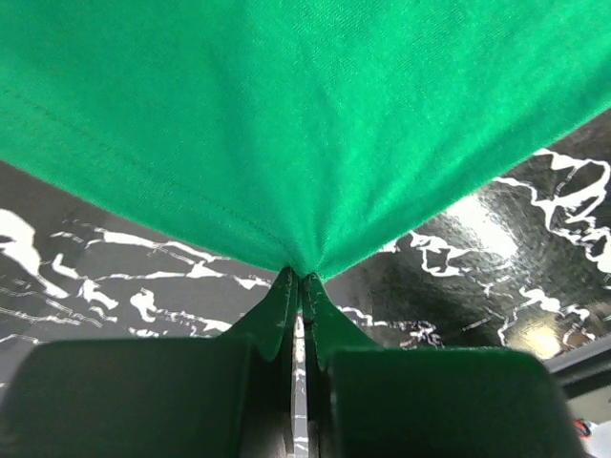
Q: Note to self: check how much farther the surface at (577, 244) is from the camera than the surface at (33, 160). Round it.
A: 5 cm.
Q: please estimate depth for the surface at (146, 197)
Round it.
A: 12 cm.
Q: Report the depth value at the surface at (505, 289). Round it.
A: 18 cm.
Q: Distance between the surface at (577, 244) and the surface at (33, 160) please
Round it.
A: 21 cm.
Q: Let me know the depth of the surface at (315, 301). Round it.
A: 11 cm.
Q: The surface at (290, 298) — depth? Round it.
A: 12 cm.
Q: How far is the surface at (418, 220) from me, looking through this camera? Round it.
A: 14 cm.
